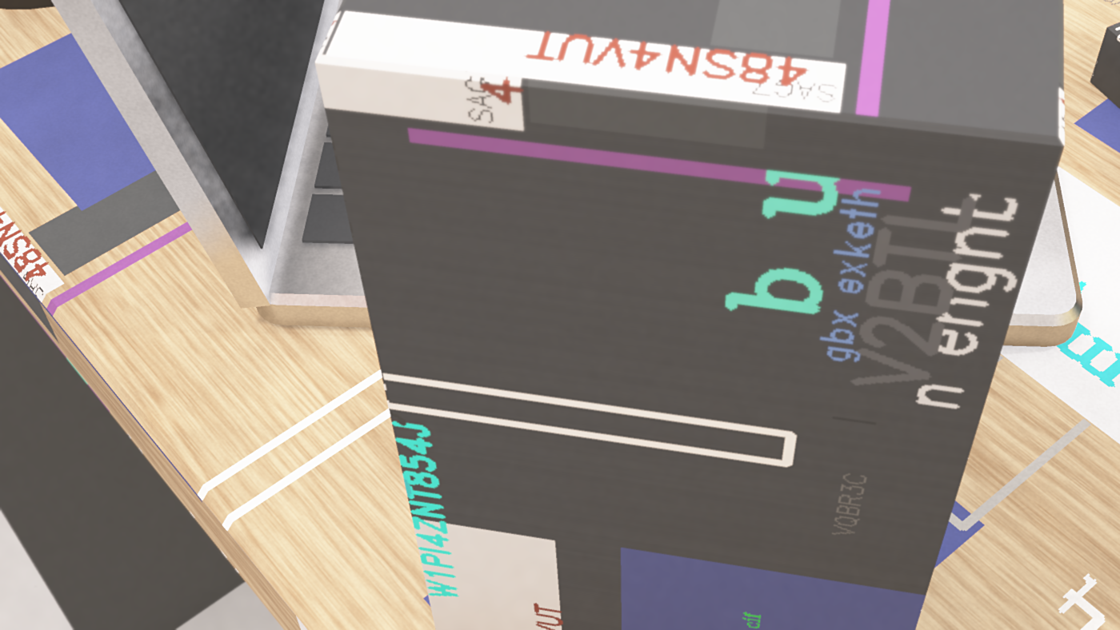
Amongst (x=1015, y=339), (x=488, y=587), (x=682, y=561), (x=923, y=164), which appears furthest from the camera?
(x=1015, y=339)

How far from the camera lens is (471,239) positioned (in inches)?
8.91

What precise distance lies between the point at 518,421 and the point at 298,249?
143 millimetres

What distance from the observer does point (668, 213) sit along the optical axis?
0.21m

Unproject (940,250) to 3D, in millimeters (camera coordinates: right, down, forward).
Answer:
(52, -9, 208)

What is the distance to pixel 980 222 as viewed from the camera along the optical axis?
0.665 feet

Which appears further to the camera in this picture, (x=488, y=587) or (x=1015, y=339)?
(x=1015, y=339)

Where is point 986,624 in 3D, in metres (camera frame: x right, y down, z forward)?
(0.091, 0.066, 0.327)

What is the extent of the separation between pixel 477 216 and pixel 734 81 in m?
0.04

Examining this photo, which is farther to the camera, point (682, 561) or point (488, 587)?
point (488, 587)

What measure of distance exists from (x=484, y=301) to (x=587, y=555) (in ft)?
0.24

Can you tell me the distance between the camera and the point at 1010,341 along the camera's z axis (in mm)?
370

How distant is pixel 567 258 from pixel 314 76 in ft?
0.71

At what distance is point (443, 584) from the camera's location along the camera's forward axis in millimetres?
313

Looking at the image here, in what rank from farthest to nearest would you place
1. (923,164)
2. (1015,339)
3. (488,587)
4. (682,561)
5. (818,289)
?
(1015,339) → (488,587) → (682,561) → (818,289) → (923,164)

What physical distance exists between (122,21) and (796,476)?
0.17 metres

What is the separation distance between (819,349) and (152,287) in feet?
0.72

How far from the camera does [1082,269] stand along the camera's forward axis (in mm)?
389

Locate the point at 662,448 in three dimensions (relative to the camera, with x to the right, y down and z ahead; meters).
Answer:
(0.017, 0.023, 0.259)

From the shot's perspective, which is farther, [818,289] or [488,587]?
[488,587]

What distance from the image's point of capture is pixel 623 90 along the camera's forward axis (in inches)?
7.79

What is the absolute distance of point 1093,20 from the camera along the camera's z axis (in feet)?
1.47

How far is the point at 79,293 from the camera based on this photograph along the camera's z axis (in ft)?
1.30
